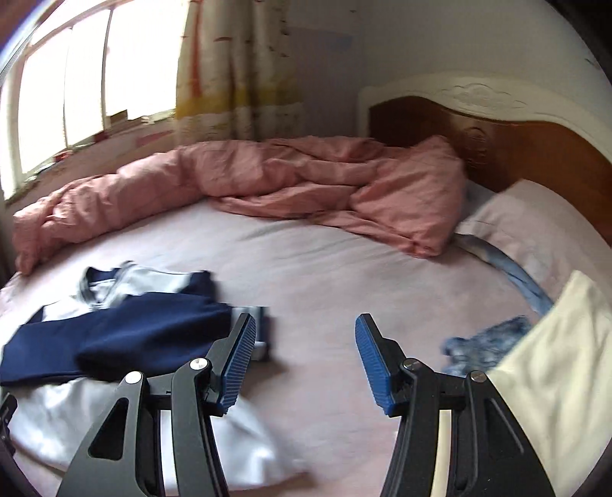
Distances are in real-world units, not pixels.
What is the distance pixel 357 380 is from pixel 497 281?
0.356 m

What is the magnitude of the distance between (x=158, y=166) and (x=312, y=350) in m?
0.798

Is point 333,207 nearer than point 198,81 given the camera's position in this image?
Yes

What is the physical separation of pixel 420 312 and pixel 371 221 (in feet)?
0.858

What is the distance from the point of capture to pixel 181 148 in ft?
2.436

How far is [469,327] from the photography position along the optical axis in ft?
0.934

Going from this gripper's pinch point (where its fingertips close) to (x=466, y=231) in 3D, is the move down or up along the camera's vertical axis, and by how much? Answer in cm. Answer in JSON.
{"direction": "up", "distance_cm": 9.2}

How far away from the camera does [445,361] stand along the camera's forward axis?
246mm

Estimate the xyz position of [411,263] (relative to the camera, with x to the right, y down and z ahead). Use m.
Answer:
(0.211, 0.011, 0.437)

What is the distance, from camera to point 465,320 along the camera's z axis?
298mm

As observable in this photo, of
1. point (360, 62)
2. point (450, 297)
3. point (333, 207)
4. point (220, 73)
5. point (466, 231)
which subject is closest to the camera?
point (450, 297)

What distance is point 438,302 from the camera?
1.113 feet

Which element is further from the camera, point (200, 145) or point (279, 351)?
point (200, 145)

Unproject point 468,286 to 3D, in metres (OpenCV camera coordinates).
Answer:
(0.302, 0.054, 0.358)

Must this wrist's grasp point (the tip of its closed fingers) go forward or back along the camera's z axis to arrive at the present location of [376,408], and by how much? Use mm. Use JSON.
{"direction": "forward", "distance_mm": 80}

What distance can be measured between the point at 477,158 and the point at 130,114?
1.512m

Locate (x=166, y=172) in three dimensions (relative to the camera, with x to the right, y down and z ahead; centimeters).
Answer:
(-48.9, -30.2, 68.9)

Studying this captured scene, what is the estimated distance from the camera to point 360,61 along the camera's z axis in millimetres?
999

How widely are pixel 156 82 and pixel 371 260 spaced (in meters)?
1.320

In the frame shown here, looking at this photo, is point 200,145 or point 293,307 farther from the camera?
point 200,145

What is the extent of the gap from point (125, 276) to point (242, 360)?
429 millimetres

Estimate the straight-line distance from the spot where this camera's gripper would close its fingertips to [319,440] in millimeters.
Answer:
157

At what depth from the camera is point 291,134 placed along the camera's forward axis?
105.2 cm

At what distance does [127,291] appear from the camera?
33.5 centimetres

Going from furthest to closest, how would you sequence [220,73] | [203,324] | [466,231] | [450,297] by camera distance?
[220,73]
[466,231]
[450,297]
[203,324]

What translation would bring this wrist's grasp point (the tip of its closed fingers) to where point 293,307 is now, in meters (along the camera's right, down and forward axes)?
(-0.019, 0.039, 0.222)

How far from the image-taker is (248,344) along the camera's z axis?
0.102m
